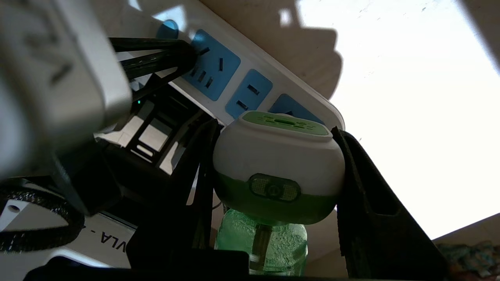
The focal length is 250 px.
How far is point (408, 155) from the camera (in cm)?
25.2
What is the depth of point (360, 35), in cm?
20.2
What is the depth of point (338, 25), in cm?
20.0
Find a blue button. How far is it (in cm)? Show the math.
Pixel: (169, 27)
Edges: (158, 28), (178, 29)
Size in the image = sqrt((178 - 158)**2 + (29 - 28)**2) = 20 px
Real size ~ 1.7 cm
Distance = focal length * real size / size in the image = 250 * 1.7 / 20 = 21.2 cm
